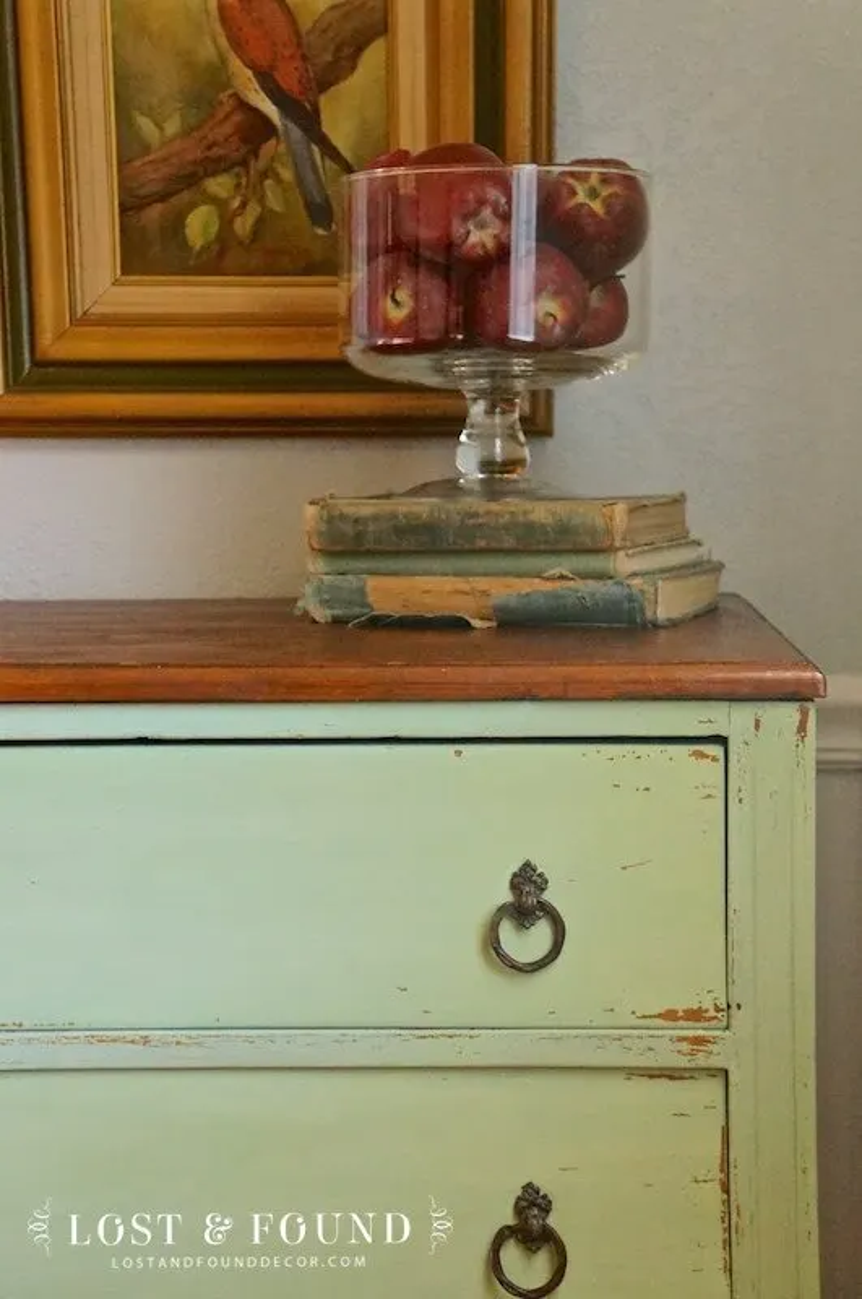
For the glass pedestal bowl, the width is 20 cm.
The brass ring drawer pull located at [526, 918] measures 4 cm across.
Between the brass ring drawer pull located at [526, 918] and the worn book cover located at [517, 599], the distance is 21 cm.
Measured across, the red apple located at [458, 205] comes to 7 cm.
Measured along its longest side, the stack of old book is about 26 cm.
